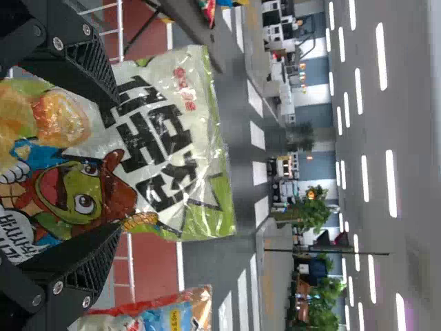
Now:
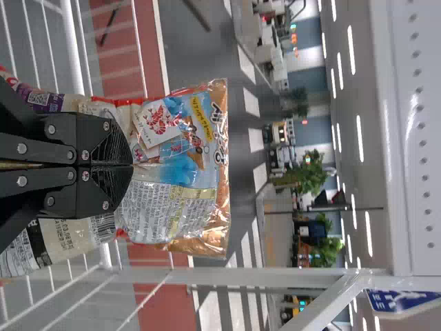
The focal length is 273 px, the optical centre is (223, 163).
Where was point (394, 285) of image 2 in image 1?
out of view
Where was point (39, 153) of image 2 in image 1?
moved
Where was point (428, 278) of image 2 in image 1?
out of view
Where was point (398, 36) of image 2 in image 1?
out of view
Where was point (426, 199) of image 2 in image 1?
out of view
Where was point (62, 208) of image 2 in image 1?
on the gripper
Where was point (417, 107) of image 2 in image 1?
out of view
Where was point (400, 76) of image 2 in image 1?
out of view
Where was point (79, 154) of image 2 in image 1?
moved
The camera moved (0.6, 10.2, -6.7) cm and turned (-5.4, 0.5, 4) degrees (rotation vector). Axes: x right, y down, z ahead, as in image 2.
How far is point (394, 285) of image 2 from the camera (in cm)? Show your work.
In image 1: out of view, so can't triangulate
Depth by eye ≈ 26.0 cm
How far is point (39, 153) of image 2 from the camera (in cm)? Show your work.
In image 1: it moved, so can't triangulate
Depth by eye ≈ 10.6 cm
